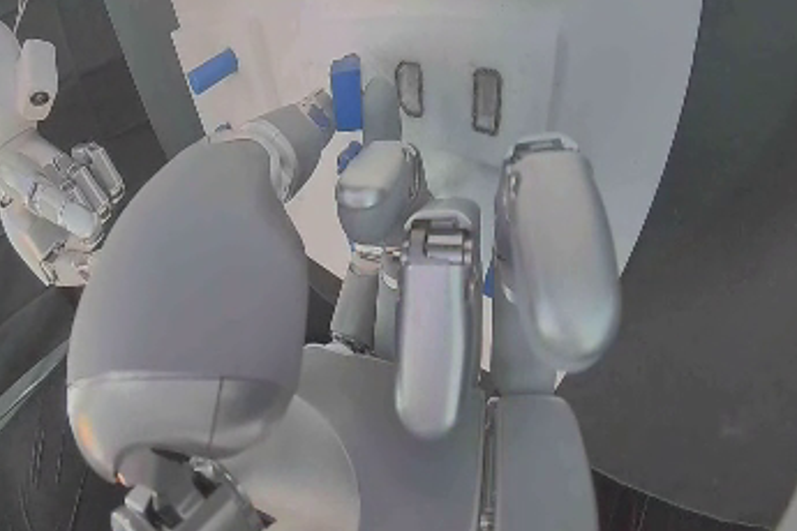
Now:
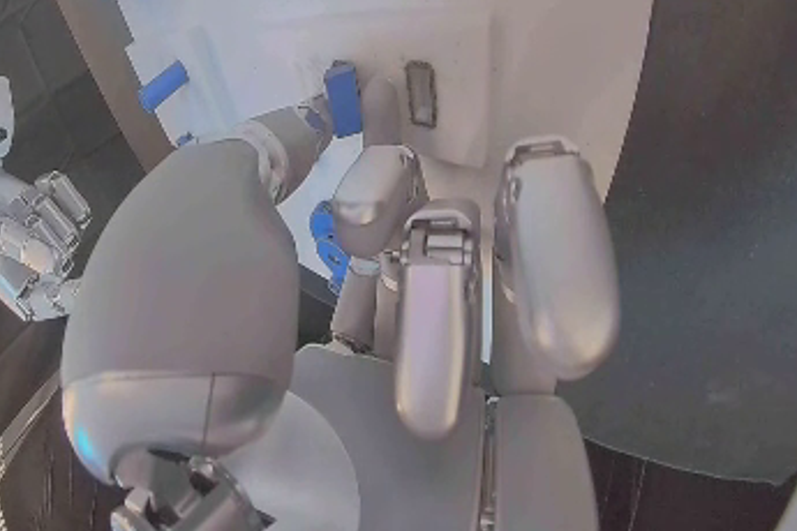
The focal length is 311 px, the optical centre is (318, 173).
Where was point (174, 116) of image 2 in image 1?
[214, 106]
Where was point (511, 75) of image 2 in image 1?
[570, 91]
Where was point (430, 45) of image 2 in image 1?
[499, 54]
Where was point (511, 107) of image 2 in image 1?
[567, 122]
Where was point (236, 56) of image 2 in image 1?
[294, 50]
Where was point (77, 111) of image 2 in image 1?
[105, 96]
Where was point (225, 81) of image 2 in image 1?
[277, 75]
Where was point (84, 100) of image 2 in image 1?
[113, 86]
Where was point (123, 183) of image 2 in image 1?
[144, 173]
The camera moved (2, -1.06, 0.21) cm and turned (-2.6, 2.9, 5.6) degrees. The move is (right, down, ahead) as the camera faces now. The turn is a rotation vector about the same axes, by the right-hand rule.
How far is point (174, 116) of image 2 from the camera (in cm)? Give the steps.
In image 1: (214, 106)
Lens distortion: too large to triangulate
Depth by eye ≈ 28.1 cm
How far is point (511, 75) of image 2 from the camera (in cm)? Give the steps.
In image 1: (570, 91)
Lens distortion: too large to triangulate
Depth by eye ≈ 9.5 cm
